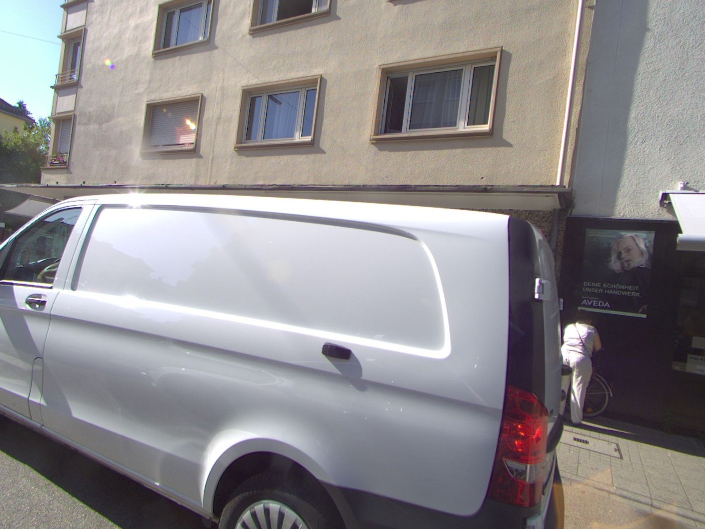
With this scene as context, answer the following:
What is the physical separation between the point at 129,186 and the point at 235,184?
165 inches

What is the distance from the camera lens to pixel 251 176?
33.4 feet

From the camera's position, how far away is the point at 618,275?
6524 mm

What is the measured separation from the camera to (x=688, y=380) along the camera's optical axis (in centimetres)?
605

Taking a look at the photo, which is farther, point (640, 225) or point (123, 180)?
point (123, 180)

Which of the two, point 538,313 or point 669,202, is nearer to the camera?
point 538,313

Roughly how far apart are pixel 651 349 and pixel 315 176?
21.3 ft

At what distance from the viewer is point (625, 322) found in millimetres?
6457

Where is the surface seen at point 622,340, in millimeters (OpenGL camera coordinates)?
(3809, -1039, -6359)

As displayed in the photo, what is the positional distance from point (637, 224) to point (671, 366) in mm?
1945

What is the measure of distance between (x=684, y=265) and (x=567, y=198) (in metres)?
1.76

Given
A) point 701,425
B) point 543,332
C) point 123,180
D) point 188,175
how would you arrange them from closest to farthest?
point 543,332
point 701,425
point 188,175
point 123,180

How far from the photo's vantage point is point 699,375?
602 centimetres

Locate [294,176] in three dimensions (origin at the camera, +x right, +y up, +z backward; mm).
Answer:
(-1284, 1866, -9545)

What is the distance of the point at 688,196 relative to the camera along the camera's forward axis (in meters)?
6.11

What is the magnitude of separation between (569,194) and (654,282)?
178 centimetres

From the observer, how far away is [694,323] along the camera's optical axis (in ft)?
28.6

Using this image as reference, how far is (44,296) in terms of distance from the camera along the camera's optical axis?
2731mm

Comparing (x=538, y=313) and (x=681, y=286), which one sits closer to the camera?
(x=538, y=313)

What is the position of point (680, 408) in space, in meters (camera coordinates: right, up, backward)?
(4.44, -1.89, -6.11)

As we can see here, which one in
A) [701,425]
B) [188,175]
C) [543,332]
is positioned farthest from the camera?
[188,175]

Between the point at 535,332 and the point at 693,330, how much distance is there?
30.6ft

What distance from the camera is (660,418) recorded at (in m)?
6.12
